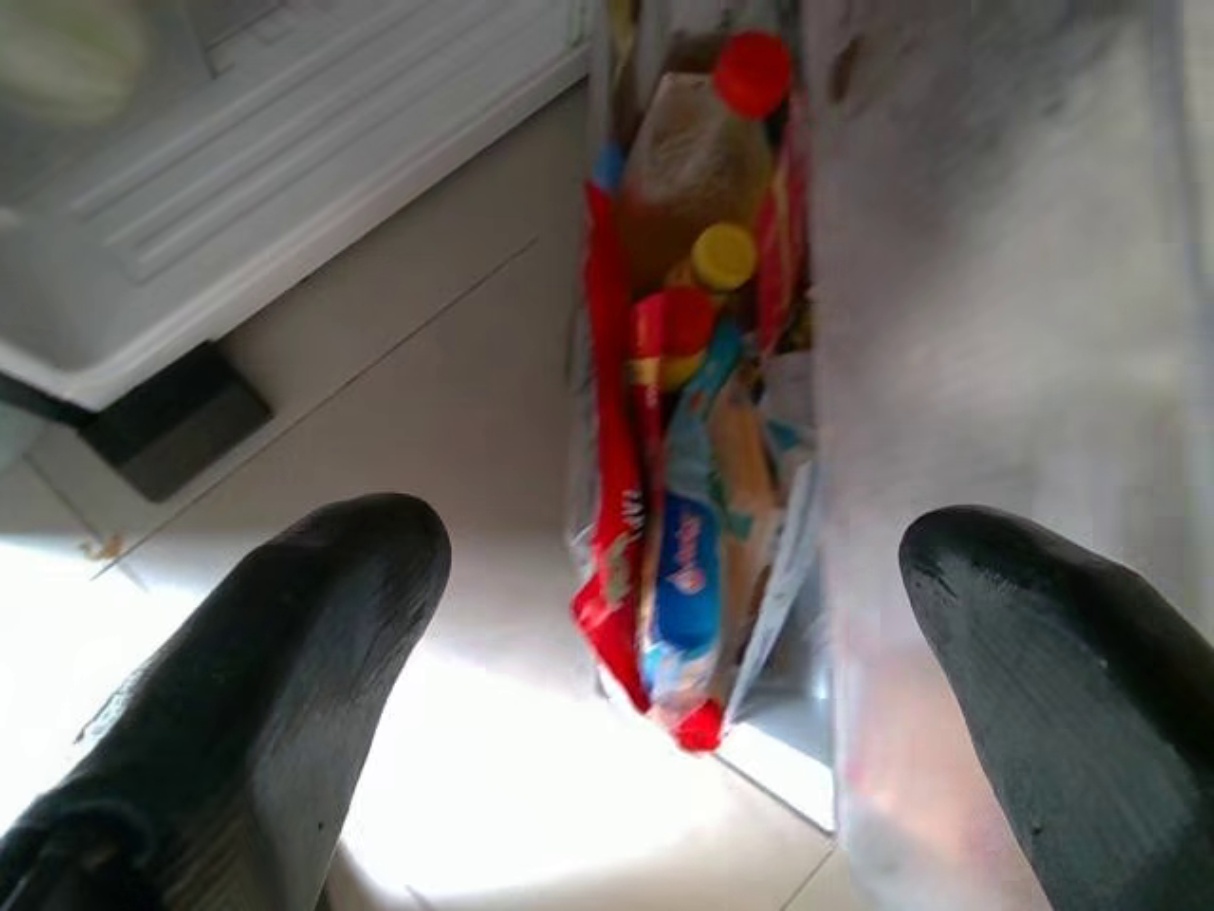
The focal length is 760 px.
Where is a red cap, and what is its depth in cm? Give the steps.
Position in the image: (752, 76)
Edge pixels: (727, 45), (782, 100)
Size in the image = sqrt((782 - 727)**2 + (100 - 45)**2) = 78 px
True size ~ 3.5 cm
Depth = focal length * true size / size in the image = 760 * 3.5 / 78 = 34.1 cm
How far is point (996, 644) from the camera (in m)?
0.082
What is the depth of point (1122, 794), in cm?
6.5
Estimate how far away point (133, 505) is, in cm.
56.7
